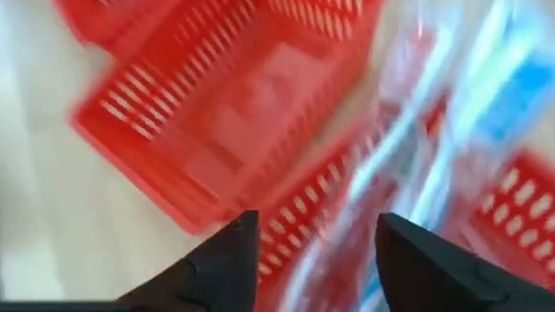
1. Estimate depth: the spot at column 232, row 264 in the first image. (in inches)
Approximately 2.9 inches
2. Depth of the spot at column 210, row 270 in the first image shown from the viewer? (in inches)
Approximately 2.7 inches
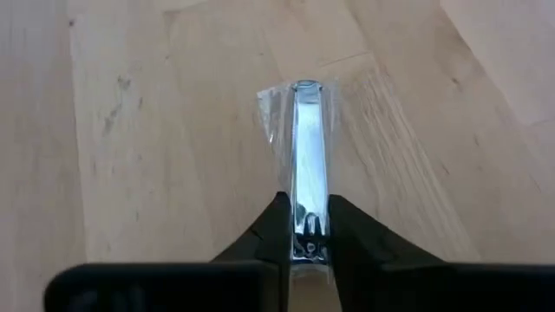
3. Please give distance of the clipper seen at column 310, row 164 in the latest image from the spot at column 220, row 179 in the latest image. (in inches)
Approximately 1.3 inches
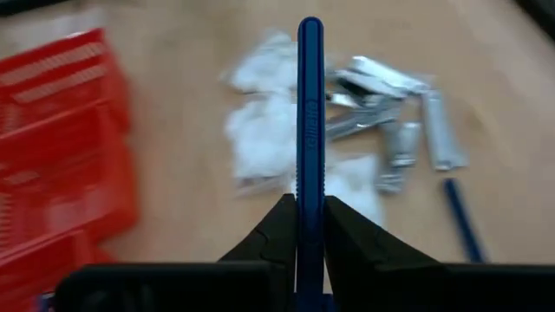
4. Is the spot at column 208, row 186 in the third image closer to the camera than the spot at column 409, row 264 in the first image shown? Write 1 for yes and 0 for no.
0
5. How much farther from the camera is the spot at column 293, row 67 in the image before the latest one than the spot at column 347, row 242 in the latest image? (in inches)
1.7 inches
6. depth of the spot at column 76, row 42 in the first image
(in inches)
Approximately 12.5 inches
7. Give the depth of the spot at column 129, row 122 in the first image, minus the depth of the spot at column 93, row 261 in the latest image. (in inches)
1.5 inches
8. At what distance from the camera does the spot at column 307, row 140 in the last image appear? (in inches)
Approximately 3.8 inches
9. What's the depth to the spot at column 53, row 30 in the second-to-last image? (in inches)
Approximately 4.7 inches
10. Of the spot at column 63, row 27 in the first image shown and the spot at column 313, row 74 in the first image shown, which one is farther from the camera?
The spot at column 63, row 27 in the first image shown
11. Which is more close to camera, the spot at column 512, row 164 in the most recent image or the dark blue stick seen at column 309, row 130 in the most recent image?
The dark blue stick seen at column 309, row 130 in the most recent image
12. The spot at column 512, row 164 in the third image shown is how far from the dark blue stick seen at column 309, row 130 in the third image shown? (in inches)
Approximately 9.2 inches
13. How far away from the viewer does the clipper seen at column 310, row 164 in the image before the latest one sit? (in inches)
Approximately 4.0 inches
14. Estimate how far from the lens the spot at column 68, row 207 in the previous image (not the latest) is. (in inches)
Approximately 3.8 inches
